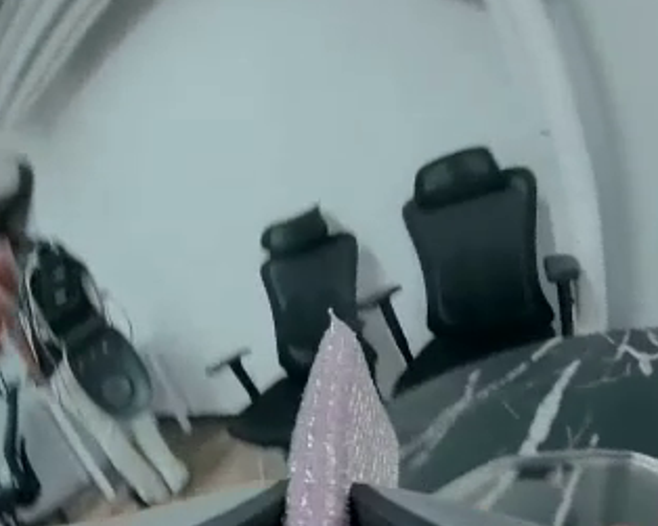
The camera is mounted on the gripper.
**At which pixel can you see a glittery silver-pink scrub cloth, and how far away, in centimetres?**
(x=338, y=413), 10 centimeters

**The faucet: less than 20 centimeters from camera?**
Not in frame.

